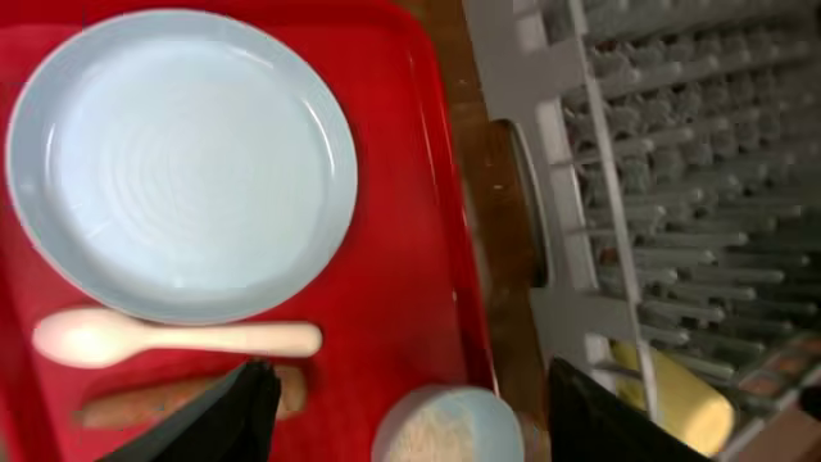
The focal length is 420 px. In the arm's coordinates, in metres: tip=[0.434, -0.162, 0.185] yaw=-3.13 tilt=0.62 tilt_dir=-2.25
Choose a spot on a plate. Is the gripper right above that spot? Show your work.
Plate: at (181, 154)
Going straight down, the gripper lands at: (288, 286)
Error right in the image ≈ -0.062 m
Error up in the image ≈ 0.082 m
Image right, in the arm's axes = (cos(yaw), sin(yaw)) = (cos(-3.13), sin(-3.13)) = (-1.000, -0.012)
Image up, in the arm's axes = (-sin(yaw), cos(yaw)) = (0.012, -1.000)
Move = error right × image right + error up × image up = -0.062 × (-1.000, -0.012) + 0.082 × (0.012, -1.000) = (0.063, -0.081) m
Goal = tip + move = (0.434, -0.162) + (0.063, -0.081) = (0.497, -0.243) m
Length of the move = √(0.063² + (-0.081)²) = 0.103 m
Lined up (within 0.02 m)? 0.103 ≥ 0.02, so no
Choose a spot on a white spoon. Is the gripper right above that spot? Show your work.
White spoon: at (86, 338)
Going straight down, the gripper lands at: (288, 286)
Error right in the image ≈ -0.107 m
Error up in the image ≈ -0.025 m
Image right, in the arm's axes = (cos(yaw), sin(yaw)) = (cos(-3.13), sin(-3.13)) = (-1.000, -0.012)
Image up, in the arm's axes = (-sin(yaw), cos(yaw)) = (0.012, -1.000)
Move = error right × image right + error up × image up = -0.107 × (-1.000, -0.012) + (-0.025) × (0.012, -1.000) = (0.107, 0.026) m
Goal = tip + move = (0.434, -0.162) + (0.107, 0.026) = (0.541, -0.136) m
Length of the move = √(0.107² + 0.026²) = 0.110 m
Lined up (within 0.02 m)? 0.110 ≥ 0.02, so no
